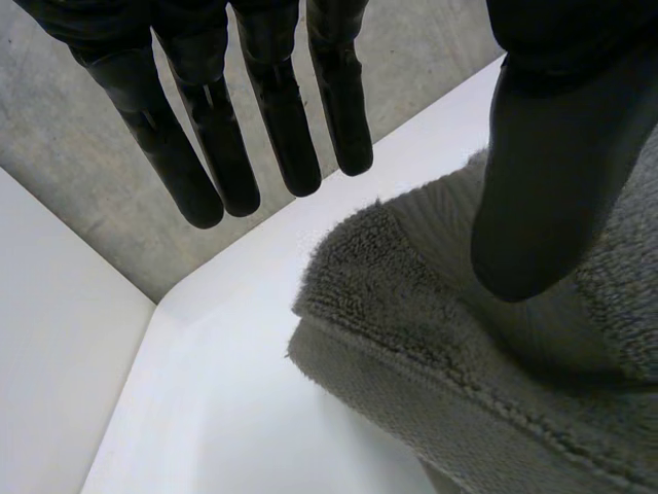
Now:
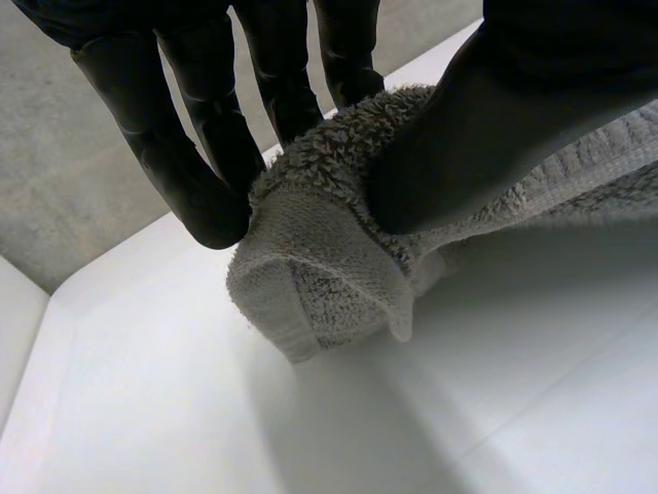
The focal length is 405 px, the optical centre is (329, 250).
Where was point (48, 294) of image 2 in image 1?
[155, 303]
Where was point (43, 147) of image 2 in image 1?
[145, 161]
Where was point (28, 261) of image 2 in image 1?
[137, 272]
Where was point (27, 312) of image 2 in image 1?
[133, 323]
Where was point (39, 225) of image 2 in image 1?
[145, 237]
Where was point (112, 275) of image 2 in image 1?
[206, 289]
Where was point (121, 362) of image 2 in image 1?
[197, 399]
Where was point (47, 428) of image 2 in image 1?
[127, 463]
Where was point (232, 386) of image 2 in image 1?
[302, 466]
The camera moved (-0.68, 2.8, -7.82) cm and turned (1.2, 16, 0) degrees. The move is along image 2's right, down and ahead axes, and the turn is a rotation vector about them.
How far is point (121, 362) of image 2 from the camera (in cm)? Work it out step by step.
Match in image 1: (197, 399)
Lens distortion: small
With the camera's turn undone = (197, 399) rotated by (-1.2, -16, 0) degrees = (53, 432)
Parallax in y = 432 - 362 = 70 px
Pixels from centre = 432 - 250 = 182 px
Depth = (focal length * move down - pixels from centre * move ahead) / parallax = (405 * 2.8 - 182 * (-7.82)) / 70 = (1134 - (-1423.24)) / 70 = 2557.24 / 70 = 36.5 cm
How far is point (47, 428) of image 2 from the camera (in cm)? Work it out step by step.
Match in image 1: (127, 463)
Lens distortion: small
With the camera's turn undone = (127, 463) rotated by (-1.2, -16, 0) degrees = (-47, 522)
Parallax in x = -47 - 47 = -94 px
Pixels from centre = -47 - 329 = -376 px
Depth = (focal length * move right - pixels from centre * move ahead) / parallax = (405 * (-0.68) - (-376) * (-7.82)) / (-94) = (-275.4 - 2940.32) / (-94) = -3215.72 / (-94) = 34.2 cm
